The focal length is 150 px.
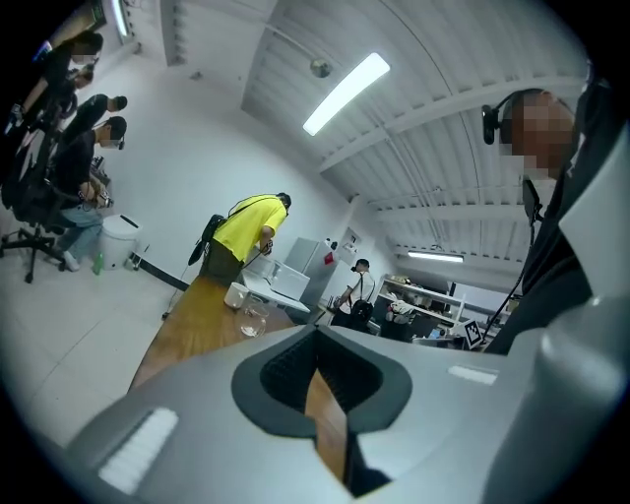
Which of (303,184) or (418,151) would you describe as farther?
(303,184)

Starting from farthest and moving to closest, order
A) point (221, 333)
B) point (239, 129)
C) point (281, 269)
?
1. point (239, 129)
2. point (281, 269)
3. point (221, 333)

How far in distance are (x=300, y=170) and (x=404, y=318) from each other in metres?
2.65

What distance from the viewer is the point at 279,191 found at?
2148 mm

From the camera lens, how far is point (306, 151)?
2.31 metres

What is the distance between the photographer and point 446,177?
1.46m

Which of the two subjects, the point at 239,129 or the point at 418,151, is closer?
the point at 418,151

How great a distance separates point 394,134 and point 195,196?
249.3 cm

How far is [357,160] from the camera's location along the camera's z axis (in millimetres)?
2092

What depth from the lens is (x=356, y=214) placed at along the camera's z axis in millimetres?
2782

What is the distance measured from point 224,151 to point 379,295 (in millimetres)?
4261

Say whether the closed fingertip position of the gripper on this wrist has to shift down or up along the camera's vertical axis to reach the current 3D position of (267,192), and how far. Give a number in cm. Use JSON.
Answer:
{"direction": "up", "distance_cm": 91.8}

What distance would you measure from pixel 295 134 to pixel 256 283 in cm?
238.0

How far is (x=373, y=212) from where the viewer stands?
3.05 metres

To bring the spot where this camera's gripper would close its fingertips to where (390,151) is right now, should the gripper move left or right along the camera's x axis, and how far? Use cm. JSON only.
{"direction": "right", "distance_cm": 99.2}

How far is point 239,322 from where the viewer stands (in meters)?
0.53

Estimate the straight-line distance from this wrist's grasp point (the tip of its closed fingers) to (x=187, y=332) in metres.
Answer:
0.44

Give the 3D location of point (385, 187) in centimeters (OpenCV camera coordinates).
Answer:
(121.3, -108.9, 230.1)

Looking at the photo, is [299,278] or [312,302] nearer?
[299,278]

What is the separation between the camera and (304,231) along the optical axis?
2.42 meters

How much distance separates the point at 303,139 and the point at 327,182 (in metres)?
0.86

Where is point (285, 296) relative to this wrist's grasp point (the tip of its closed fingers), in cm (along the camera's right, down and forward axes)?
(-27.7, 37.9, 122.9)

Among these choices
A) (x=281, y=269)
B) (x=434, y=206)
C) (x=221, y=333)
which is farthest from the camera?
(x=434, y=206)

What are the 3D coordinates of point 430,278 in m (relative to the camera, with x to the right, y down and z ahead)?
(3.152, 0.748, 3.410)

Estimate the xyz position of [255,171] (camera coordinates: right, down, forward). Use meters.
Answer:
(-0.866, -1.155, 1.936)

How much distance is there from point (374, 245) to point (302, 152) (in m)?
2.48

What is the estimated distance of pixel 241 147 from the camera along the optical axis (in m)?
1.78
